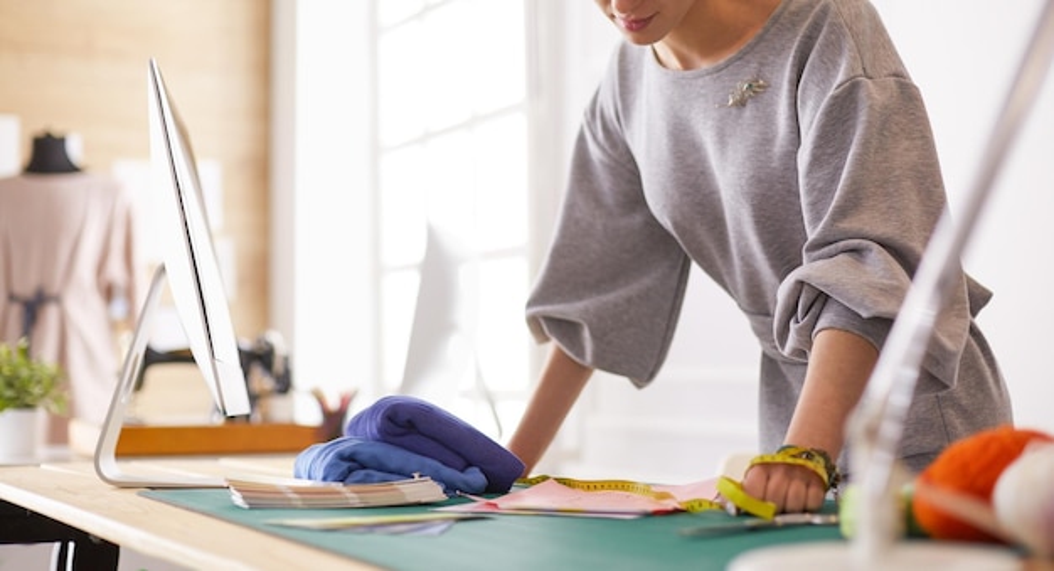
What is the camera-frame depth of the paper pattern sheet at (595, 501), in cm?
104.5
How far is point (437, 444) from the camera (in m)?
1.206
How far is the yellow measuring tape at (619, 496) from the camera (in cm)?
117.1
